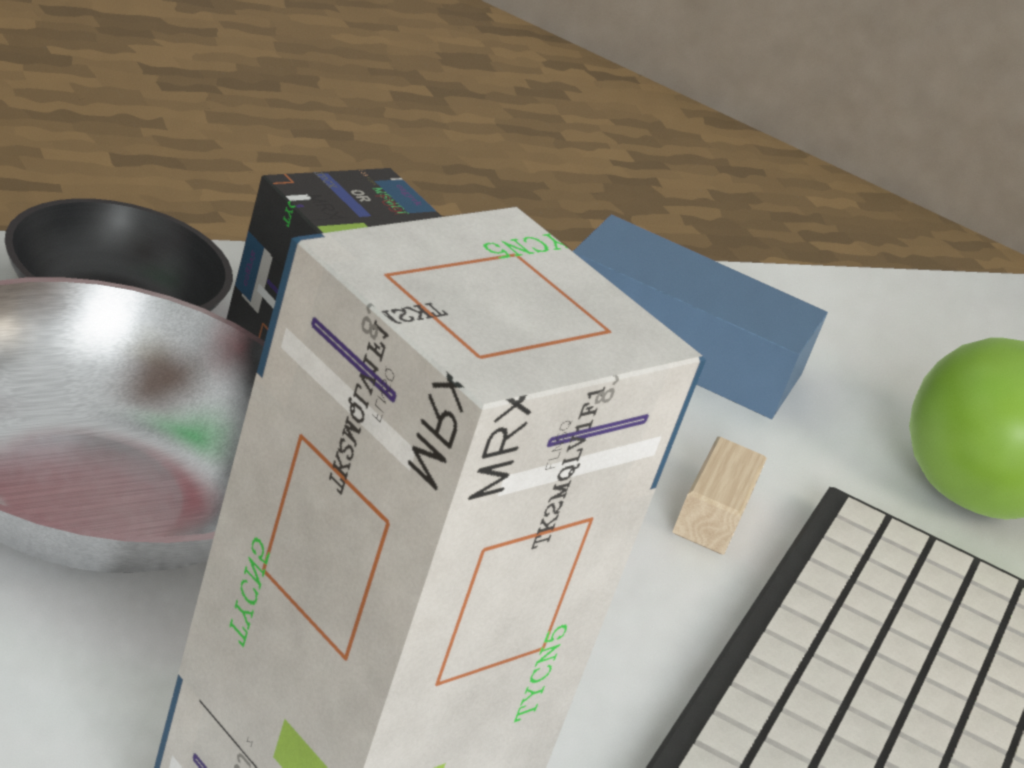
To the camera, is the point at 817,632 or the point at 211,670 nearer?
the point at 211,670

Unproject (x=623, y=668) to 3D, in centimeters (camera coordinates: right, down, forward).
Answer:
(3.9, 9.9, 70.8)

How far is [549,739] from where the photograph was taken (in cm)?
53.6

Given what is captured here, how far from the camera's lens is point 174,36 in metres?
2.945

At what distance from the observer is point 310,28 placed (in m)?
3.112

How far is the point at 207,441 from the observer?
0.734m

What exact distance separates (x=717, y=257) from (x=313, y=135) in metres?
0.583

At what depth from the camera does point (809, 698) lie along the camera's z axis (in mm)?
695

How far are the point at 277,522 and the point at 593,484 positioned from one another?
7.8 cm

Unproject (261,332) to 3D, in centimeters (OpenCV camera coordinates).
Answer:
(-9.7, -2.0, 78.6)

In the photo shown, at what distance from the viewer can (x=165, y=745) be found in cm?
54.8

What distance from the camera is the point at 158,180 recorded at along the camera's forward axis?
8.410ft

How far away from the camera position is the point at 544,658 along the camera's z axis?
50.9cm

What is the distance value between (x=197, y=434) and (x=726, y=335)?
25.3 cm

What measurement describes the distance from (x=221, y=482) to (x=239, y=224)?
6.027 ft

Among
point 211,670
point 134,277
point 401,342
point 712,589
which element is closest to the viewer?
point 401,342

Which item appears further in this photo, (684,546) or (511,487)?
(684,546)
